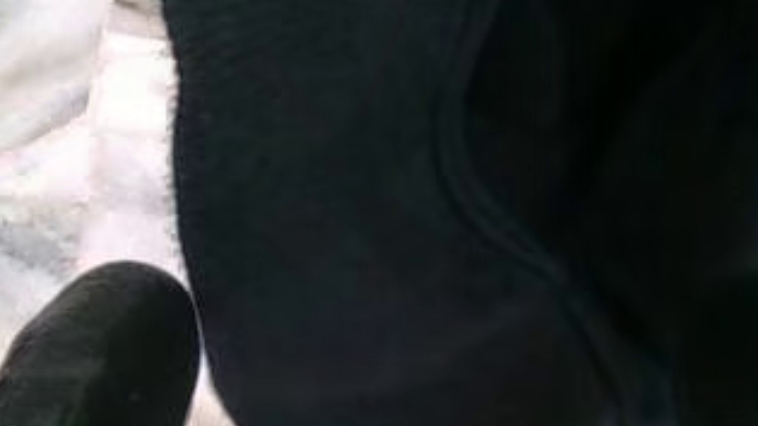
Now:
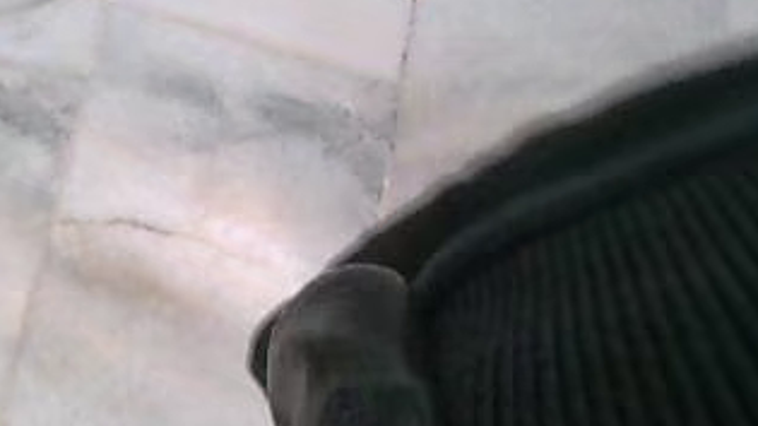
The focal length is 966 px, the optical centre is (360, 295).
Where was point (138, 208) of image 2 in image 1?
hidden
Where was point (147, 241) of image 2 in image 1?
hidden
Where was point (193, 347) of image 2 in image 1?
out of view
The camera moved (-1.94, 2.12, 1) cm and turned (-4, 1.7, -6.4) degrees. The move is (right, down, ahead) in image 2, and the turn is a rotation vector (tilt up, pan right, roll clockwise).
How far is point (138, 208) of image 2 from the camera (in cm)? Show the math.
Same point in image 1: hidden, so can't triangulate
Depth by eye ≈ 80.0 cm
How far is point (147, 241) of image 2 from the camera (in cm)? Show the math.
Same point in image 1: hidden, so can't triangulate
Depth by eye ≈ 78.9 cm
